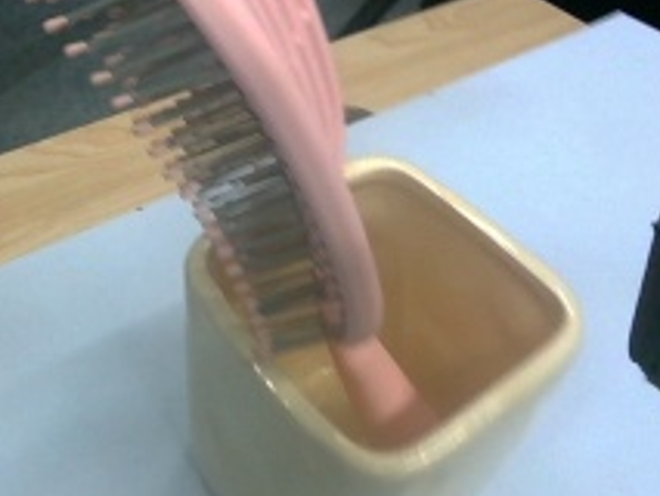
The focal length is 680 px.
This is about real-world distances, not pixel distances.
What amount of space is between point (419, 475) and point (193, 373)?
0.077m

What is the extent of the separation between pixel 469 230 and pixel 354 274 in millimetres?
85

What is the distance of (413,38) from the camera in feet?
1.643

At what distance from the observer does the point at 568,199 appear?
0.376 metres

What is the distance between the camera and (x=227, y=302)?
165mm

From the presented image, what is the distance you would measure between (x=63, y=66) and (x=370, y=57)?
3.749ft

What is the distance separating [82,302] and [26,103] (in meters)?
1.188

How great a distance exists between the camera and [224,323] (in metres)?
0.161

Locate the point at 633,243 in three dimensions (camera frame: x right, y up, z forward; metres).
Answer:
(0.150, 0.003, 0.360)

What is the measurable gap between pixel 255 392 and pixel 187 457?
0.356 ft

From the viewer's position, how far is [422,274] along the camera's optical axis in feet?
0.734

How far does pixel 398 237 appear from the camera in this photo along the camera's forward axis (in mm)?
222

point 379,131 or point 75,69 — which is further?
point 75,69

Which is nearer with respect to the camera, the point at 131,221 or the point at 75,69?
the point at 131,221

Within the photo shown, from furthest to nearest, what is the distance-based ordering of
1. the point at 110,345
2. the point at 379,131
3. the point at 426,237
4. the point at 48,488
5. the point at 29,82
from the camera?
the point at 29,82
the point at 379,131
the point at 110,345
the point at 48,488
the point at 426,237

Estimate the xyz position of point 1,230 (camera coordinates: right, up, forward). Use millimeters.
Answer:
(-169, 8, 328)

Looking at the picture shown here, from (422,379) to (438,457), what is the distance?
0.329 ft

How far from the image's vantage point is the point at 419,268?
0.734 feet

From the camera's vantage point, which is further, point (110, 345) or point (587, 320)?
point (587, 320)

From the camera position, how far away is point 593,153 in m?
0.404

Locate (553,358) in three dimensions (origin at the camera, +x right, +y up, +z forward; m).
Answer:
(0.052, -0.026, 0.170)

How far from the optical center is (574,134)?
1.356 ft

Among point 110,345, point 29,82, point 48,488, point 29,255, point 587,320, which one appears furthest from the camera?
point 29,82
